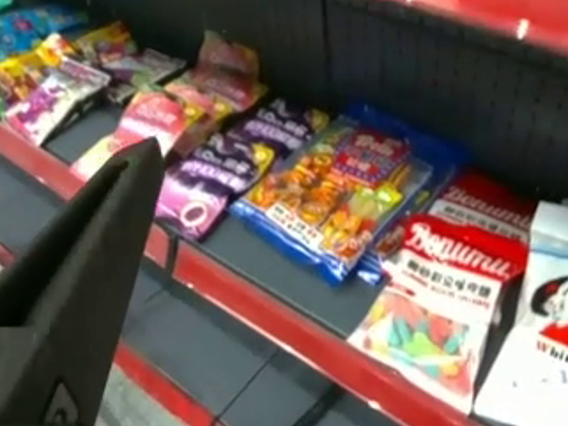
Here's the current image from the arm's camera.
Measured in 3D, the distance from point x=57, y=59 to the blue candy bag at x=340, y=188 is five hundred sixty-one millimetres.
The image puts point x=390, y=262 at a depth of six hundred three millimetres.
The distance from point x=390, y=262 to point x=246, y=347 is four hundred ninety-three millimetres.
Along the camera's viewing axis, the blue candy bag at x=340, y=188 is six hundred fifty-six millimetres out.
Measured from the camera, point x=253, y=322 is six hundred thirty-two millimetres away.
The distance between the lens and point x=177, y=258 is six hundred eighty-two millimetres.
Of point x=246, y=347 and point x=437, y=60, the camera is closer to point x=437, y=60.
The camera is separated from point x=310, y=27 by seven hundred fifty millimetres.
